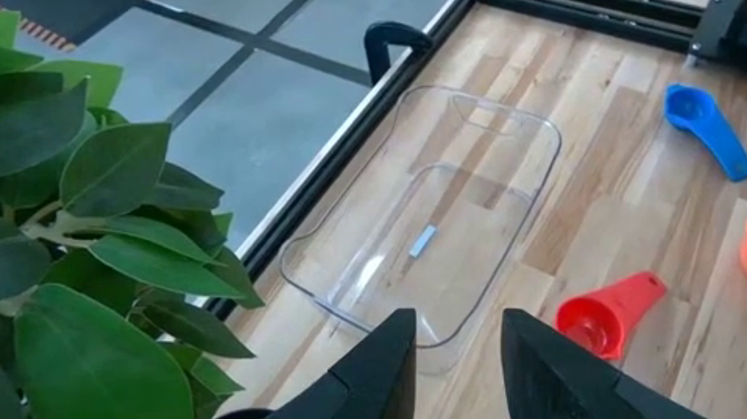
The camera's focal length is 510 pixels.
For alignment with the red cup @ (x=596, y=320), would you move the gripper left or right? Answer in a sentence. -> To line up with the red cup @ (x=596, y=320), the gripper must shift right.
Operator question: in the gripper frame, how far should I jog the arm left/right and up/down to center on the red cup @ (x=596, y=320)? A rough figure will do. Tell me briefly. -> You'd move 15 cm to the right and 17 cm down.
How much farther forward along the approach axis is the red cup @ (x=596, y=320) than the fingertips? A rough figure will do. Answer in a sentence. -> In the pointing direction, the distance still to close between the jaws and the red cup @ (x=596, y=320) is 32 cm.
